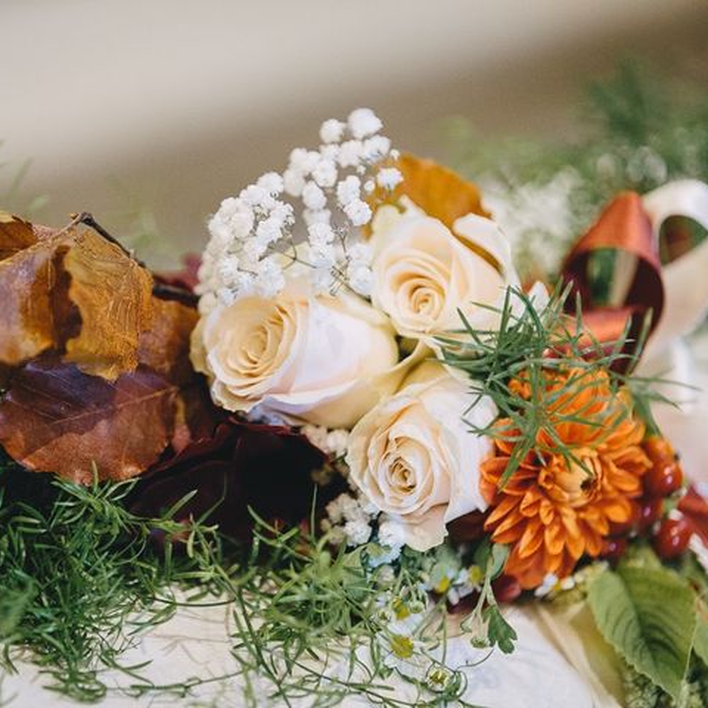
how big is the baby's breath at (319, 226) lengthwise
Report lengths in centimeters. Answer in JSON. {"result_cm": 7.1}
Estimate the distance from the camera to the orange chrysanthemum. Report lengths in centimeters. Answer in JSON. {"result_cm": 38.3}
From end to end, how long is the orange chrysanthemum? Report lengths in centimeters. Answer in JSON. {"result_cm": 6.4}
